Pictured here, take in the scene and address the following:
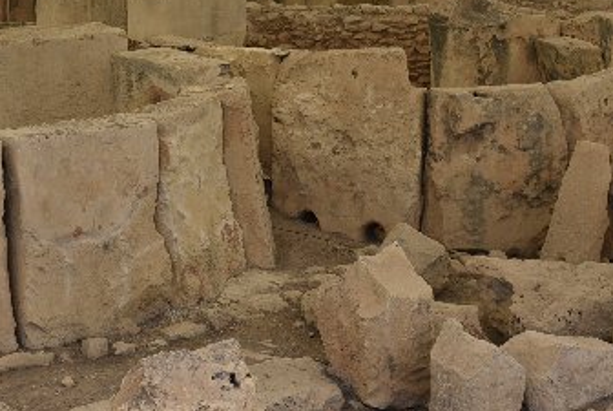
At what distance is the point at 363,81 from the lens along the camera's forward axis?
8.26 meters

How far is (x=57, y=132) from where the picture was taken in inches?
265

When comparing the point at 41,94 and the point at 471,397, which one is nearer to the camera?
the point at 471,397

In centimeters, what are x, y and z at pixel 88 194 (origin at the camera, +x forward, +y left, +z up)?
(678, 94, 5)

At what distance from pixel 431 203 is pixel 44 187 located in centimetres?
239

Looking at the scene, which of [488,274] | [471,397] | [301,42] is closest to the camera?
[471,397]

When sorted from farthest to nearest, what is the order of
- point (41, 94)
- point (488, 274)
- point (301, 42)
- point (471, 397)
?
point (301, 42), point (41, 94), point (488, 274), point (471, 397)

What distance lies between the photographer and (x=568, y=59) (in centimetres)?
935

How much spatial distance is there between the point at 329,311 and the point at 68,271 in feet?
3.80

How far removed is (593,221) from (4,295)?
9.58 feet

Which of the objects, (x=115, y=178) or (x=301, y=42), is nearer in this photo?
(x=115, y=178)

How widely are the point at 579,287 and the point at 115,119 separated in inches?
85.1

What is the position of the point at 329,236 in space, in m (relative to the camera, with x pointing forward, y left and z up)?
(8.43, -0.12, -0.16)

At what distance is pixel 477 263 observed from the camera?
7.38m

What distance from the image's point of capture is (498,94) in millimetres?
8146

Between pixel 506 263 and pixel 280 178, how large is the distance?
173cm

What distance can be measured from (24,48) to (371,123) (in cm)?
200

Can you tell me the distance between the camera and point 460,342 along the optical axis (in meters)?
5.92

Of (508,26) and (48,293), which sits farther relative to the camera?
(508,26)

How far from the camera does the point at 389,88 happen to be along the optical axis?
8226 mm

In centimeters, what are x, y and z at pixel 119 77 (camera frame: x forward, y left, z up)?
(856, 102, 70)

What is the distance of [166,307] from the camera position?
7208 millimetres

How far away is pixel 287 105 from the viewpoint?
854 cm
